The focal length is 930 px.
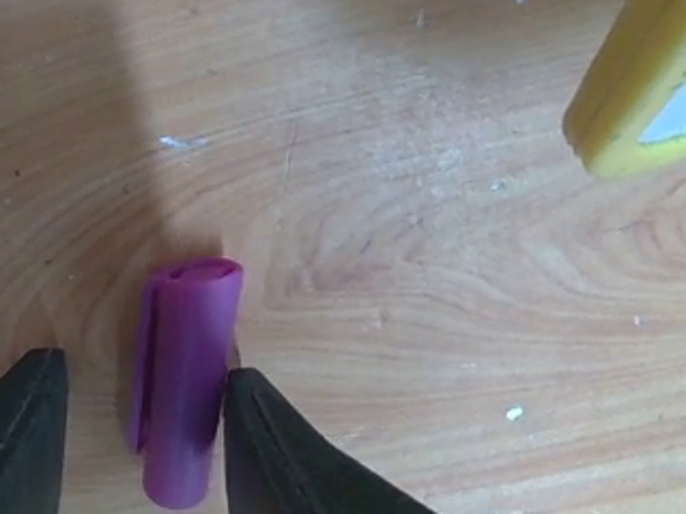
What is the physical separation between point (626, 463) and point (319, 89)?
0.089m

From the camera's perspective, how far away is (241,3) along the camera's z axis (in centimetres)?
13.0

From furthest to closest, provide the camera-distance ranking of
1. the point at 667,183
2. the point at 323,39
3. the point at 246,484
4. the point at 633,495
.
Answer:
the point at 633,495 > the point at 667,183 > the point at 323,39 > the point at 246,484

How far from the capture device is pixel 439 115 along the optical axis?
0.143 m

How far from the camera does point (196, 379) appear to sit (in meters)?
0.143

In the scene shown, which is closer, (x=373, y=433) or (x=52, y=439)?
(x=52, y=439)

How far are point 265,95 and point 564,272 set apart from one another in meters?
0.057

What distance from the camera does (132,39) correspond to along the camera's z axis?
0.128 metres

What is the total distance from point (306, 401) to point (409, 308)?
23 mm

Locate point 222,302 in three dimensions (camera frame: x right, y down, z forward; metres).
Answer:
(-0.018, 0.007, 0.139)

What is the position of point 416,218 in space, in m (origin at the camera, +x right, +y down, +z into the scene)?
(0.010, -0.006, 0.149)

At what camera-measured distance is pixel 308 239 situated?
5.74 inches

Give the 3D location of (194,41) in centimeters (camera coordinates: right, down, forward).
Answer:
(-2.1, -3.0, 13.0)

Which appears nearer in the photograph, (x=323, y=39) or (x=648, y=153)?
(x=648, y=153)

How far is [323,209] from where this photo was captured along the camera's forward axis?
145 mm

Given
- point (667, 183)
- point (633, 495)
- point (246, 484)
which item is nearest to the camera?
point (246, 484)

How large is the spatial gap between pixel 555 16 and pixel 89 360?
8.7 cm

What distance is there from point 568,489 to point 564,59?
0.253ft

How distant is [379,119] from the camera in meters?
0.141

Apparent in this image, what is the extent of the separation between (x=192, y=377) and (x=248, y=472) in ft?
0.152

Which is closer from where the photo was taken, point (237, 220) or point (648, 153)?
point (648, 153)

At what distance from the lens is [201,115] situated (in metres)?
0.134

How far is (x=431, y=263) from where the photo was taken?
0.499 ft
